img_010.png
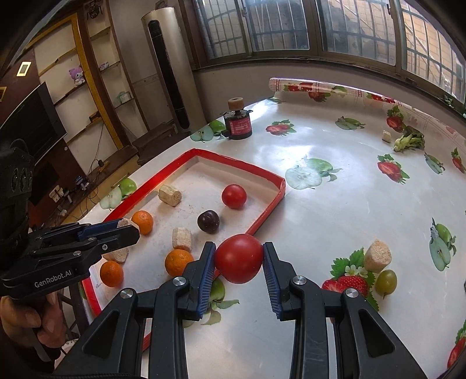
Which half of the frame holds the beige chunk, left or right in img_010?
right

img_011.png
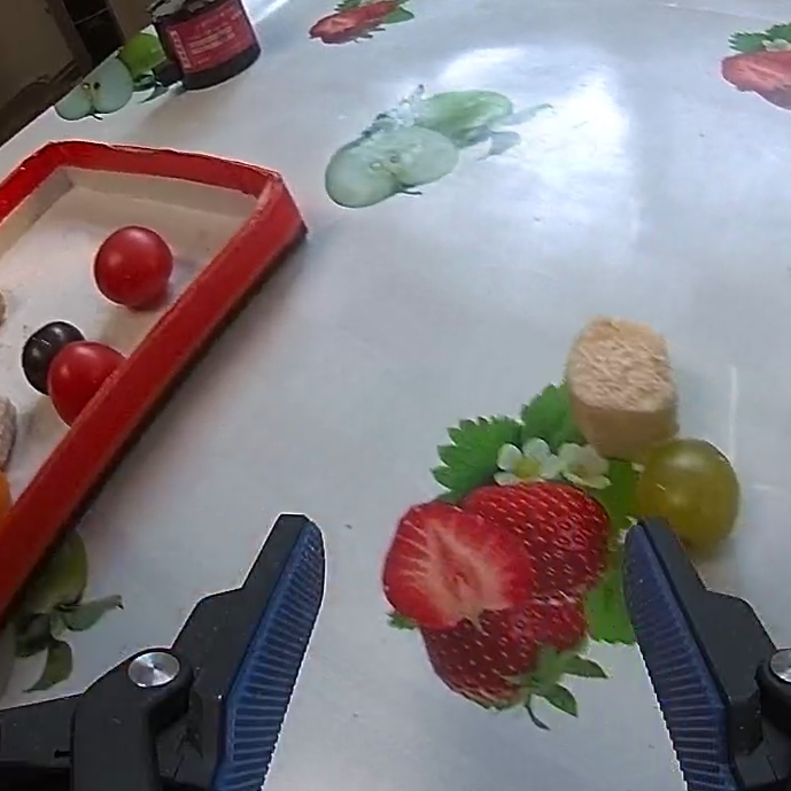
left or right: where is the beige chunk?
right

